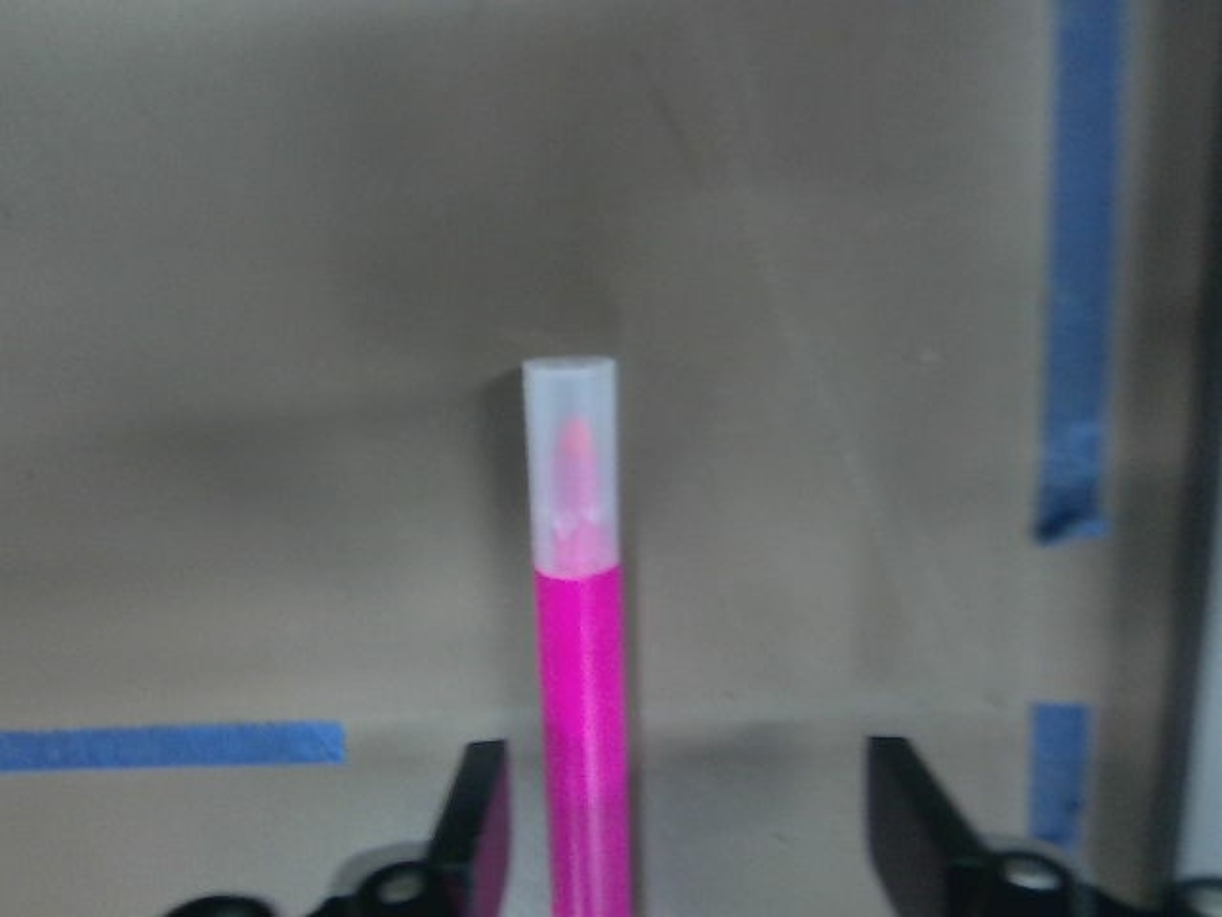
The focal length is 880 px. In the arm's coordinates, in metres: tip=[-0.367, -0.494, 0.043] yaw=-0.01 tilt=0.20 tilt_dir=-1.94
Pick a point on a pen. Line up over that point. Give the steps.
Pen: pixel (585, 728)
Going straight down, the gripper lands at: (683, 670)
Error right in the picture ≈ -0.021 m
Error up in the picture ≈ -0.006 m
Picture right, in the arm's axes = (cos(yaw), sin(yaw)) = (cos(-0.01), sin(-0.01)) = (1.000, -0.010)
Picture up, in the arm's axes = (-sin(yaw), cos(yaw)) = (0.010, 1.000)
Move = error right × picture right + error up × picture up = -0.021 × (1.000, -0.010) + (-0.006) × (0.010, 1.000) = (-0.021, -0.006) m
Target = tip + move = (-0.367, -0.494) + (-0.021, -0.006) = (-0.388, -0.500) m
Length of the move = √((-0.021)² + (-0.006)²) = 0.022 m
Lined up before the move (within 0.02 m)? 0.022 ≥ 0.02, so no
